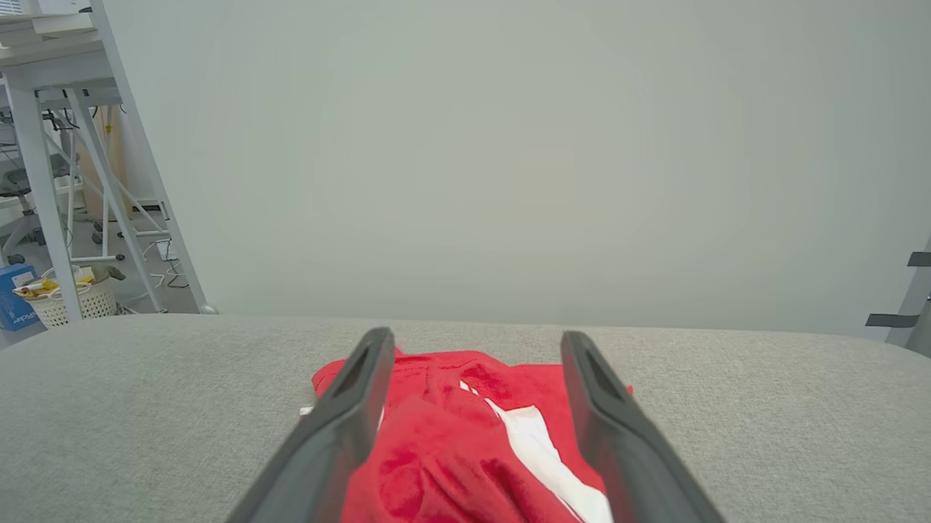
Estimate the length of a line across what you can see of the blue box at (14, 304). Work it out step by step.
Actual size ~ 21.4 cm
Opposite edges: (2, 268), (22, 328)
Apparent size = sqrt((22 - 2)**2 + (328 - 268)**2) = 63 px
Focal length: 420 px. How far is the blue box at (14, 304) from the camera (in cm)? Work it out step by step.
Distance from the camera = focal length * actual size / apparent size = 420 * 21.4 / 63 = 142.7 cm
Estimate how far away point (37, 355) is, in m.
0.472
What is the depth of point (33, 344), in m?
0.514
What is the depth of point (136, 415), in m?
0.346
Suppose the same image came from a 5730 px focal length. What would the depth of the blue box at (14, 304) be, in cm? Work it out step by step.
Distance from the camera = focal length * actual size / apparent size = 5730 * 21.4 / 63 = 1946.4 cm
